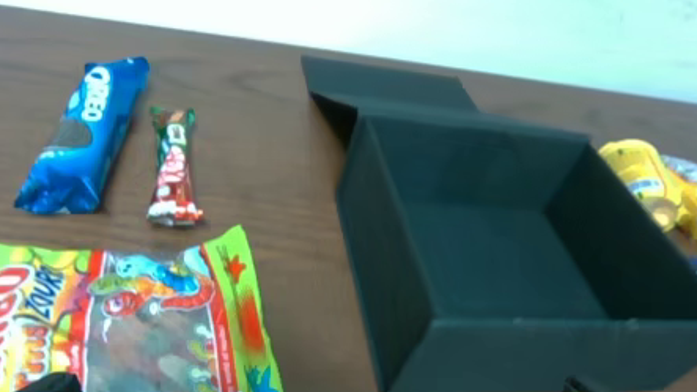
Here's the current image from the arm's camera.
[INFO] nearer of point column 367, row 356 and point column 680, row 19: point column 367, row 356
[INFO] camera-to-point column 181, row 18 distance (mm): 597
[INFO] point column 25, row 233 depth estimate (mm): 310
